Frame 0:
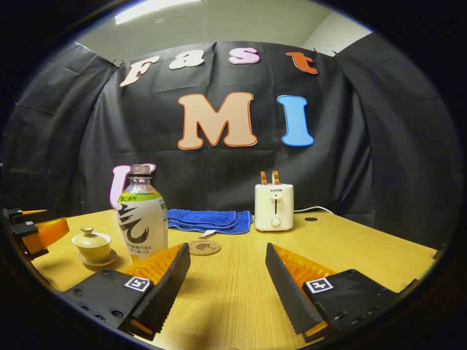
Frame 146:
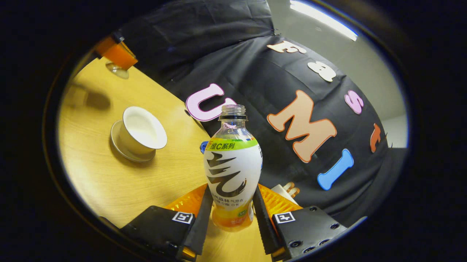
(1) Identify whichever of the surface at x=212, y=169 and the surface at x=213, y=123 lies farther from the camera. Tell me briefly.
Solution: The surface at x=213, y=123 sits farther back.
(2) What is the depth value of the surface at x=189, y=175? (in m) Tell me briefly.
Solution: About 0.253 m from the camera.
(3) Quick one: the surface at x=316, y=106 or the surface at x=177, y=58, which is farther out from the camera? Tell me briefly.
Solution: The surface at x=177, y=58 is the more distant one.
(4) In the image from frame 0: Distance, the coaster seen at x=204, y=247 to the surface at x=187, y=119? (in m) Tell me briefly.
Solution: Roughly 0.575 m.
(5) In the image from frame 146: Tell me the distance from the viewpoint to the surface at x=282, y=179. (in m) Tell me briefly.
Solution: Estimated at 0.466 m.
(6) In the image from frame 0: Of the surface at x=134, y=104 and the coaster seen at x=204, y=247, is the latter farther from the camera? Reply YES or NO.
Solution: NO.
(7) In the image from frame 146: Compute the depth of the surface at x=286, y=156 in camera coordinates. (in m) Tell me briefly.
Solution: Around 0.484 m.
